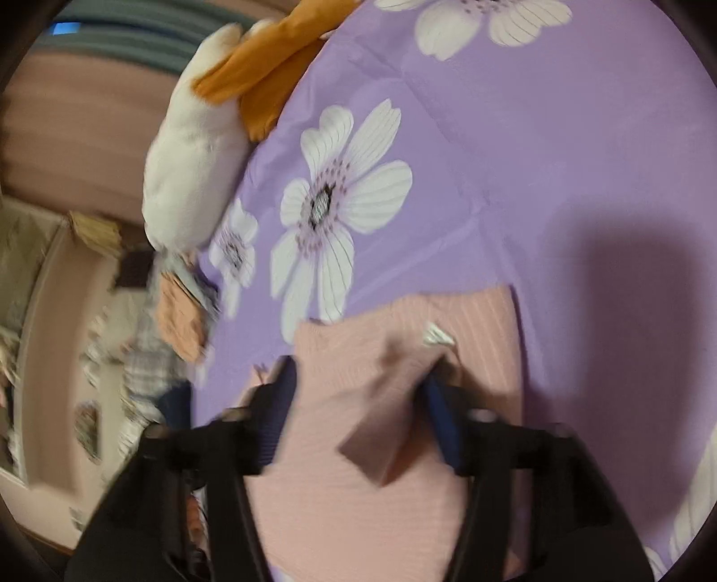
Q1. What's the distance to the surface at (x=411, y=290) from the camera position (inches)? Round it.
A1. Around 7 in.

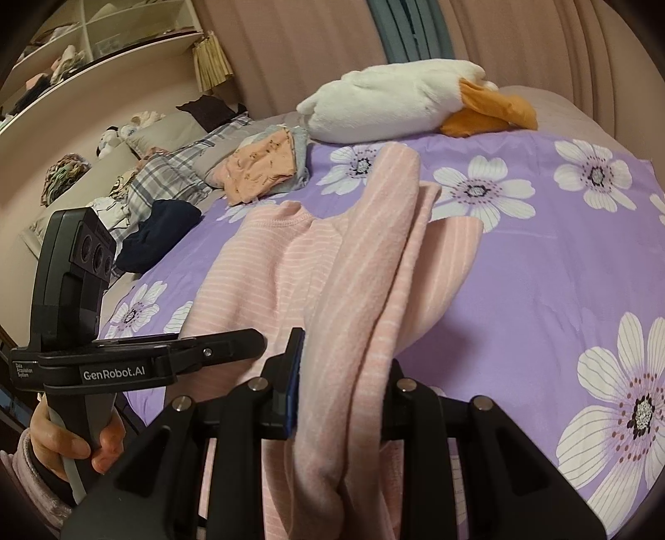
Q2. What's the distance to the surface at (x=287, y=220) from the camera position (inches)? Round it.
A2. Around 8 in.

